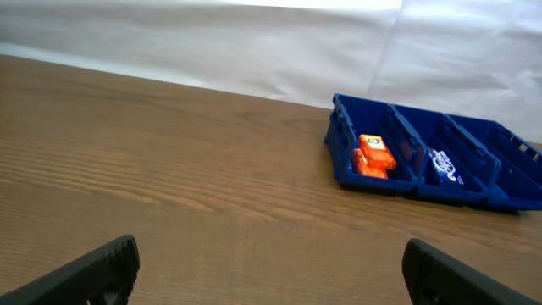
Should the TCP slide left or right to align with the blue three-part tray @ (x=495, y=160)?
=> Right.
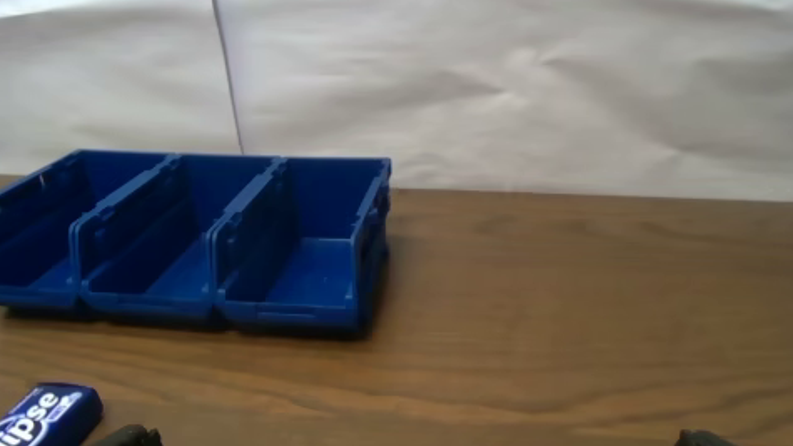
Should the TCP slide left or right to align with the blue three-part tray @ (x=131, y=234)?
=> Left.
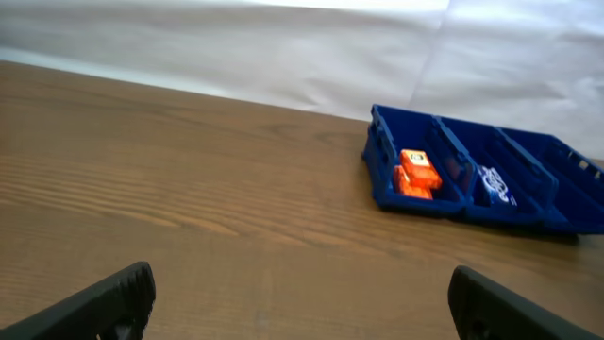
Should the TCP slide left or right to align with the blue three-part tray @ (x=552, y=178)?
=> Right.
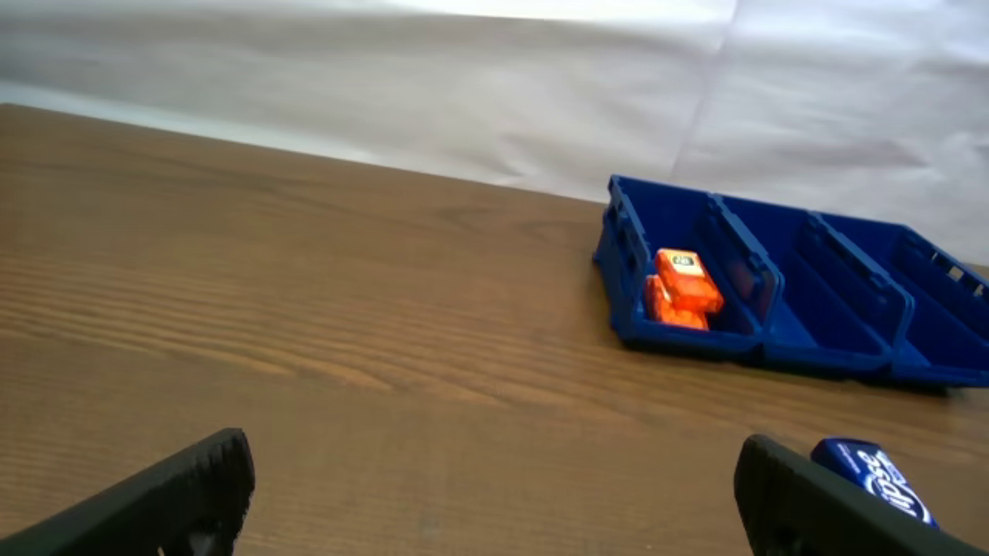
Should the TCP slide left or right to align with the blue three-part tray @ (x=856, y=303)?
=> Right.
